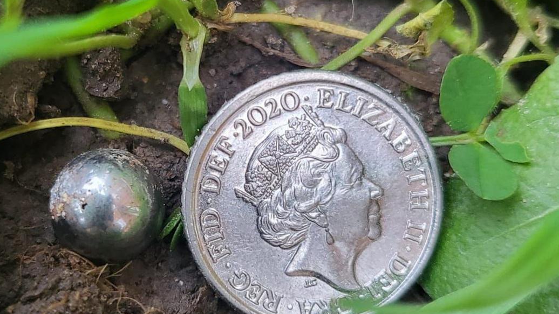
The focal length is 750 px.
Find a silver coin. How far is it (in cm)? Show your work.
Pixel: (312, 199)
Endpoints: (236, 306), (389, 95)
Apparent span = sqrt((389 - 236)^2 + (306 - 95)^2) = 261 px
Physical span ≈ 1.9 cm
Depth = focal length * physical span / apparent span = 750 * 1.9 / 261 = 5.5 cm
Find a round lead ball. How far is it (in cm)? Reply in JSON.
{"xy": [106, 205], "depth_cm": 4.9}
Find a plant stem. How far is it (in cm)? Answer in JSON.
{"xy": [69, 123], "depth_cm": 5.4}
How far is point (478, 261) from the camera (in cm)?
5.2
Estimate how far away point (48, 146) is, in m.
0.056
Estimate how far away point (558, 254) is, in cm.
3.9
